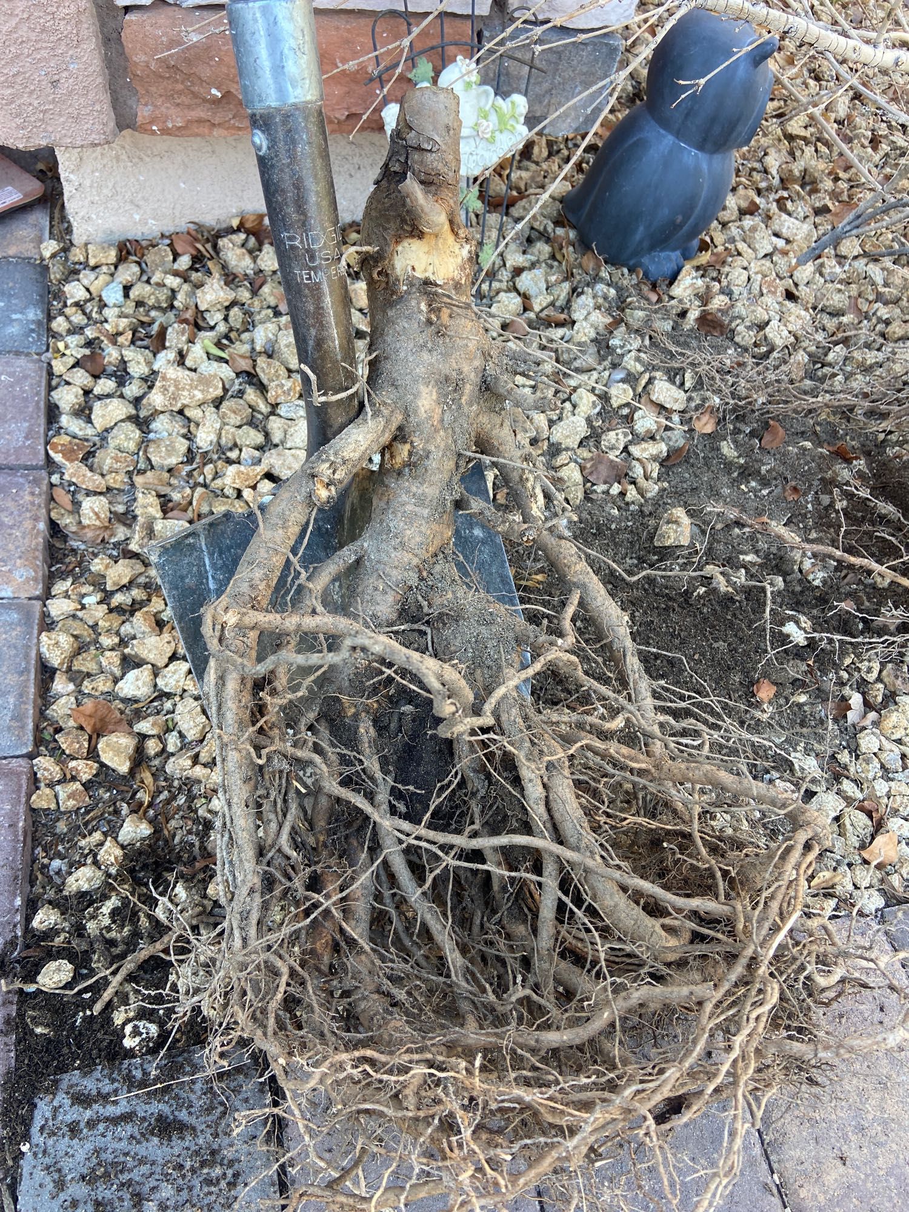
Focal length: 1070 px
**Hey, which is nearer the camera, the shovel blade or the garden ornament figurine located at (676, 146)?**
The shovel blade, it seems.

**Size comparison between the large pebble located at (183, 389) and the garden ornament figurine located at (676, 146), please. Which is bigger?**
The garden ornament figurine is larger.

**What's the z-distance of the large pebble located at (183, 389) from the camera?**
Somewhere near 77.0 cm.

